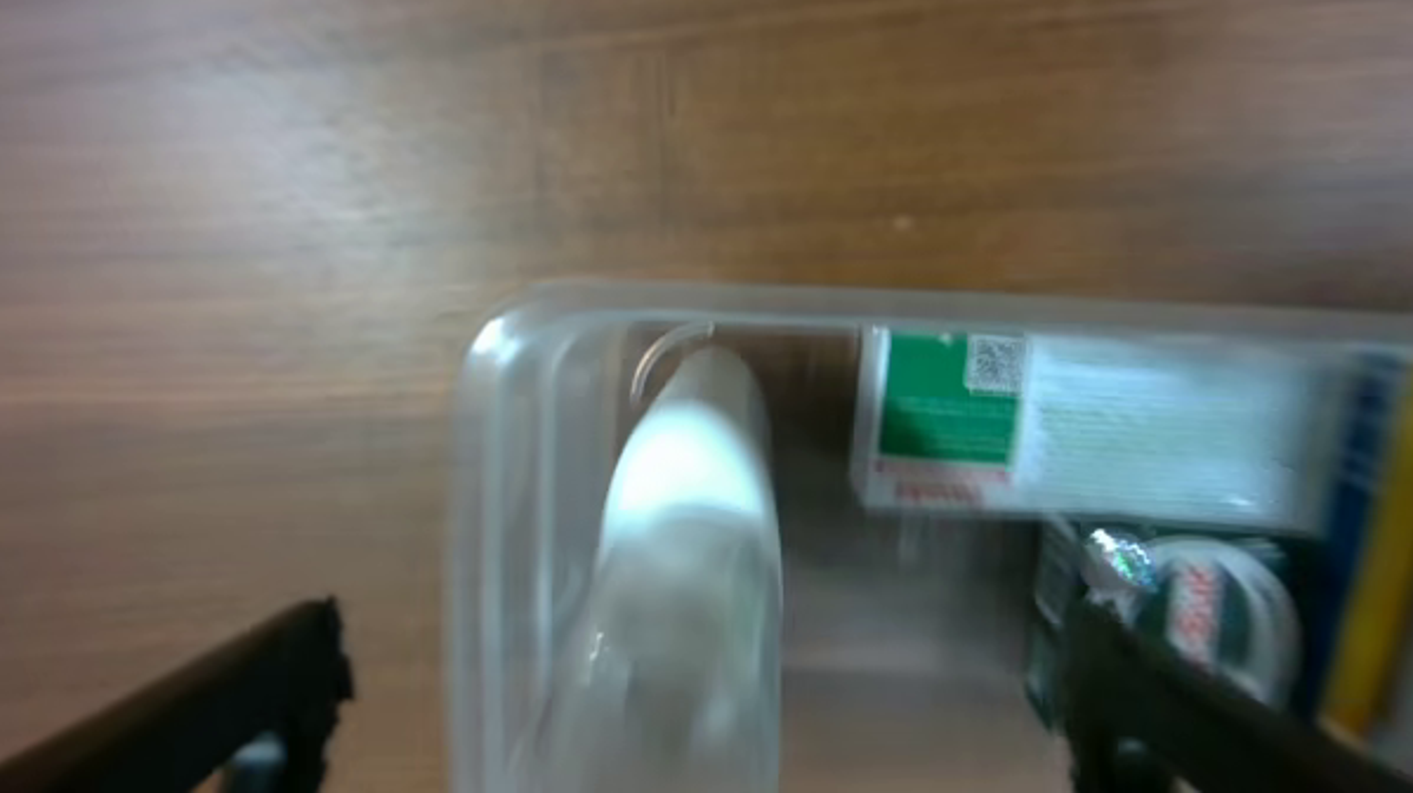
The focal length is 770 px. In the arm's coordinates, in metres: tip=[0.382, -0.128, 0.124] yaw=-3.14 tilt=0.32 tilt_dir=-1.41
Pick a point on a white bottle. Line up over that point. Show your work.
White bottle: pixel (664, 706)
Going straight down, the gripper lands at: (725, 420)
Offset right in the picture: about -0.004 m
Offset up in the picture: about -0.006 m
Picture right, in the arm's axes = (cos(yaw), sin(yaw)) = (cos(-3.14), sin(-3.14)) = (-1.000, -0.002)
Picture up, in the arm's axes = (-sin(yaw), cos(yaw)) = (0.002, -1.000)
Move = offset right * picture right + offset up * picture up = -0.004 * (-1.000, -0.002) + (-0.006) * (0.002, -1.000) = (0.004, 0.006) m
Target = tip + move = (0.382, -0.128) + (0.004, 0.006) = (0.386, -0.122) m
Distance to move = sqrt(0.004^2 + 0.006^2) = 0.007 m
Already lined up (within 0.02 m)? 0.007 < 0.02, so yes
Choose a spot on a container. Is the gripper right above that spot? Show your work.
Container: pixel (909, 584)
Going straight down, the gripper lands at: (725, 420)
Offset right in the picture: about 0.057 m
Offset up in the picture: about -0.050 m
Picture right, in the arm's axes = (cos(yaw), sin(yaw)) = (cos(-3.14), sin(-3.14)) = (-1.000, -0.002)
Picture up, in the arm's axes = (-sin(yaw), cos(yaw)) = (0.002, -1.000)
Move = offset right * picture right + offset up * picture up = 0.057 * (-1.000, -0.002) + (-0.050) * (0.002, -1.000) = (-0.057, 0.050) m
Target = tip + move = (0.382, -0.128) + (-0.057, 0.050) = (0.325, -0.078) m
Distance to move = sqrt((-0.057)^2 + 0.050^2) = 0.076 m
Lined up (within 0.02 m)? 0.076 >= 0.02, so no
